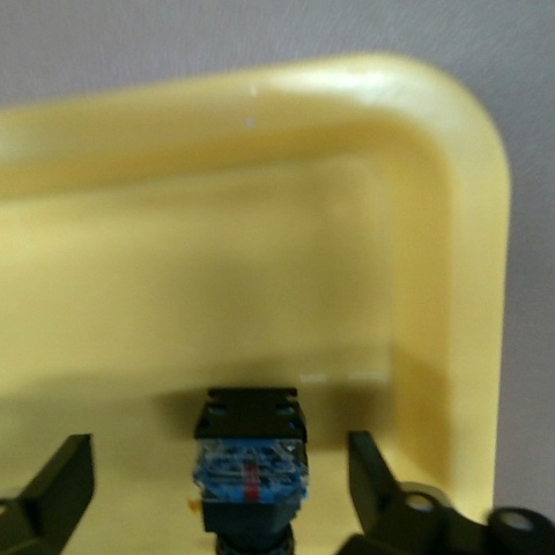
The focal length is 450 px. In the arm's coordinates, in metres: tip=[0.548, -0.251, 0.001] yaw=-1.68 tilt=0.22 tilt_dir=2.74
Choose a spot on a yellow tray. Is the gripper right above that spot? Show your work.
Yellow tray: at (224, 127)
Where the gripper would land: (220, 442)
Error right in the image: about 0.006 m
Error up in the image: about 0.109 m
Image right, in the arm's axes = (cos(yaw), sin(yaw)) = (cos(-1.68), sin(-1.68)) = (-0.109, -0.994)
Image up, in the arm's axes = (-sin(yaw), cos(yaw)) = (0.994, -0.109)
Move = error right * image right + error up * image up = 0.006 * (-0.109, -0.994) + 0.109 * (0.994, -0.109) = (0.108, -0.018) m
Goal = tip + move = (0.548, -0.251) + (0.108, -0.018) = (0.656, -0.269) m
Length of the move = sqrt(0.108^2 + (-0.018)^2) = 0.109 m
Lined up (within 0.02 m)? 0.109 >= 0.02, so no
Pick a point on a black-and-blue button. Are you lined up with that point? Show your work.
Black-and-blue button: at (250, 463)
Where the gripper would land: (220, 442)
Error right in the image: about 0.012 m
Error up in the image: about 0.008 m (measured parallel to the ground, though from here the point appears below the landing spot)
Image right, in the arm's axes = (cos(yaw), sin(yaw)) = (cos(-1.68), sin(-1.68)) = (-0.109, -0.994)
Image up, in the arm's axes = (-sin(yaw), cos(yaw)) = (0.994, -0.109)
Move = error right * image right + error up * image up = 0.012 * (-0.109, -0.994) + 0.008 * (0.994, -0.109) = (0.007, -0.013) m
Goal = tip + move = (0.548, -0.251) + (0.007, -0.013) = (0.555, -0.264) m
Length of the move = sqrt(0.007^2 + (-0.013)^2) = 0.015 m
Lined up (within 0.02 m)? 0.015 < 0.02, so yes
